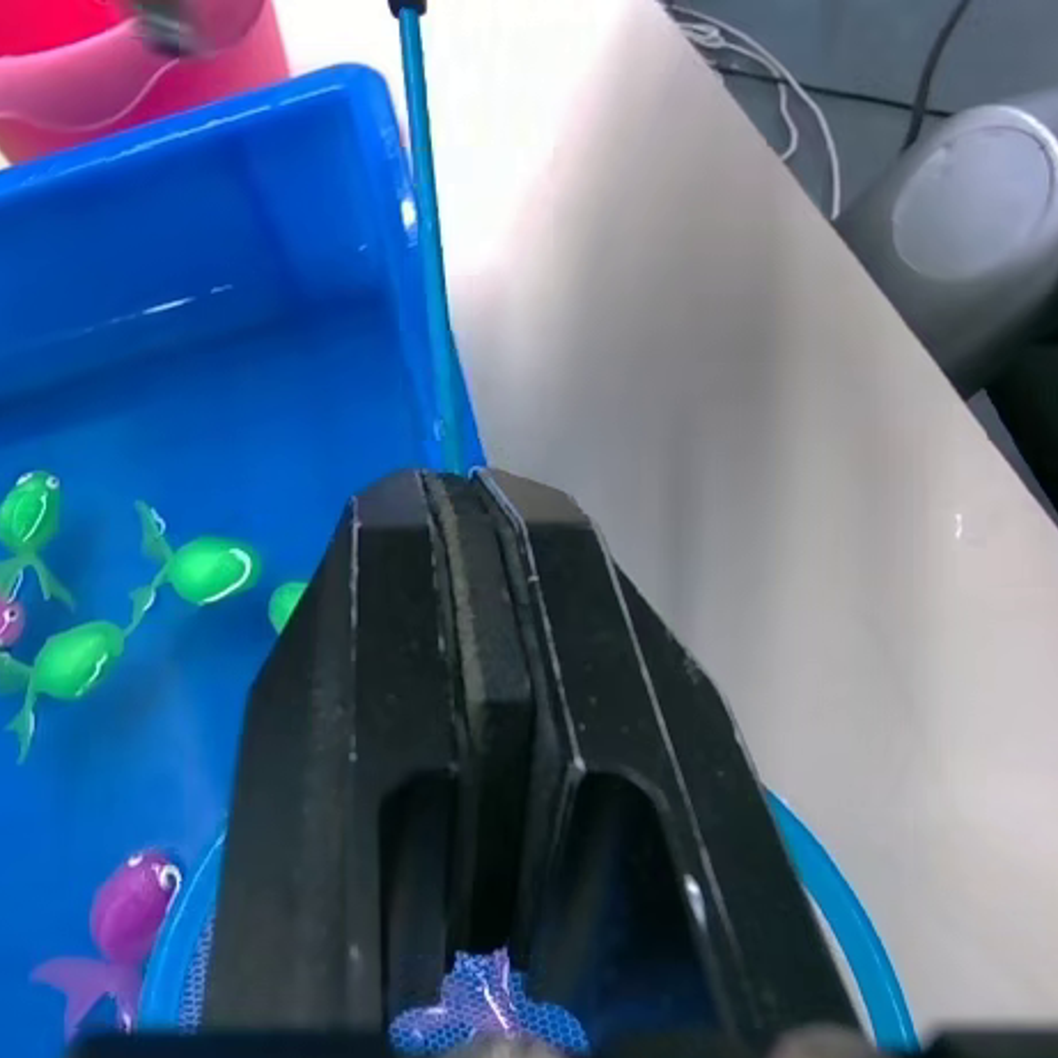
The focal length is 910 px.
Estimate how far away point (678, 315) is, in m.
0.296
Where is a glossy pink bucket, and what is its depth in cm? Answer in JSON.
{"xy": [44, 74], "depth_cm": 24.3}
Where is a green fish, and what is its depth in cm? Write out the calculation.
Pixel: (24, 522)
Opposite edges: (13, 596), (31, 473)
Size in the image = √((31 - 13)² + (596 - 473)²) = 124 px
Real size ≈ 3.5 cm
Distance from the camera = focal length · real size / size in the image = 910 · 3.5 / 124 = 25.7 cm
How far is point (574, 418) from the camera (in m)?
0.283
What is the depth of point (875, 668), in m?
0.229
